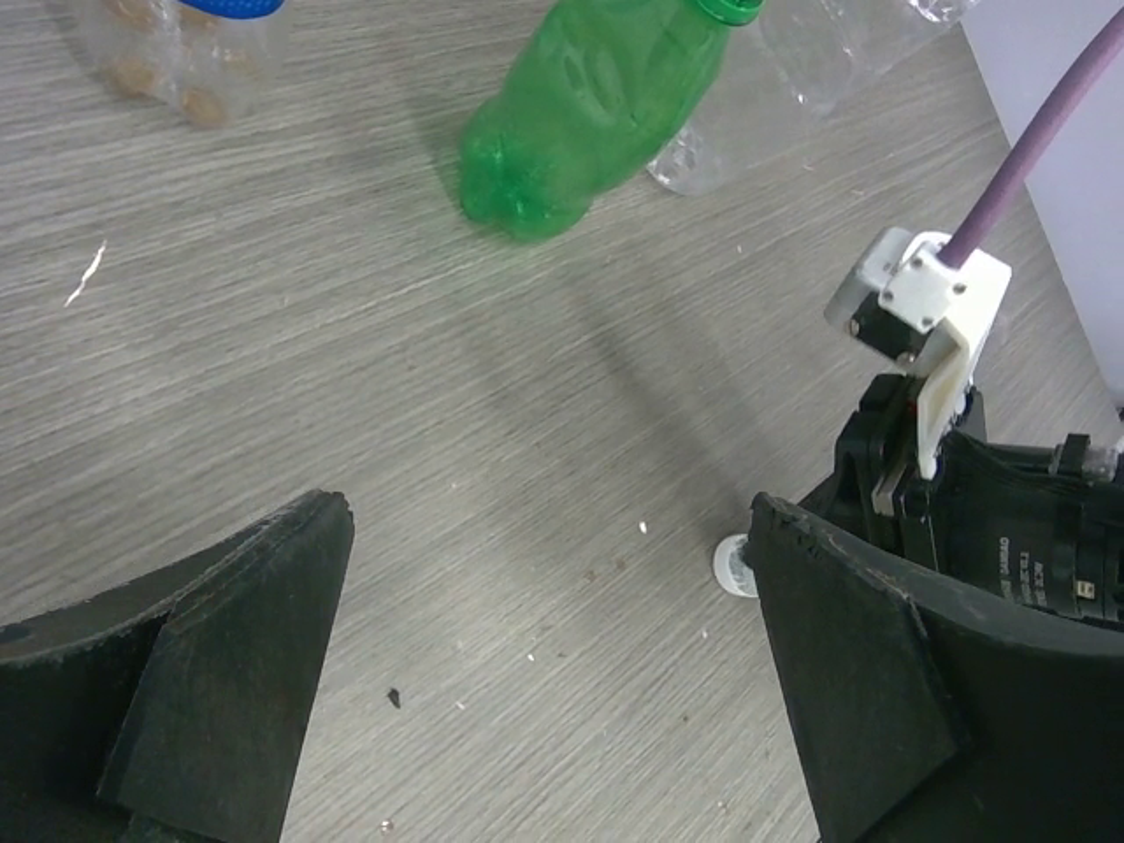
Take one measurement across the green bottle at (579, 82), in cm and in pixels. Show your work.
Real span ≈ 5.6 cm
Endpoints: (529, 46), (664, 144)
Span in pixels = √((664 − 529)² + (144 − 46)²) = 167 px
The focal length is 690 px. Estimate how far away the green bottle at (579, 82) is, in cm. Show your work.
Depth = focal length × real span ÷ span in pixels = 690 × 5.6 ÷ 167 = 23.1 cm
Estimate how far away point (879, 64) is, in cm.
27.2
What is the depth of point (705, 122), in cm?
34.0
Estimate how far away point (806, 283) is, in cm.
41.6
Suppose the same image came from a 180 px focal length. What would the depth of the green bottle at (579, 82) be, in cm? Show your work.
Depth = focal length × real span ÷ span in pixels = 180 × 5.6 ÷ 167 = 6.0 cm
